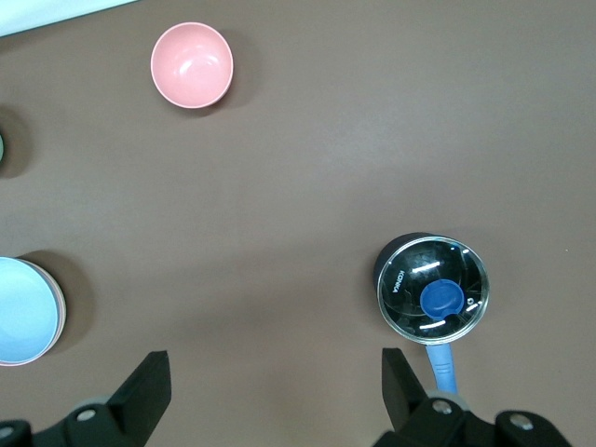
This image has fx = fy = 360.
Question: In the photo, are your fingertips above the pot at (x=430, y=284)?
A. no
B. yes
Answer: A

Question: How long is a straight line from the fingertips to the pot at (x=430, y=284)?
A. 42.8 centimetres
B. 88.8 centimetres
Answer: A

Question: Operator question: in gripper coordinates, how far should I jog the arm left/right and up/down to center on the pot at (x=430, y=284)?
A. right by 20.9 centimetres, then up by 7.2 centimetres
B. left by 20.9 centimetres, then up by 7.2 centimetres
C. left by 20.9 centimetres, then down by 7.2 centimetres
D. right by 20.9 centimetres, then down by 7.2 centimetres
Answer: D

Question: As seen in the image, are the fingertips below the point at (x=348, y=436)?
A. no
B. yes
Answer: A

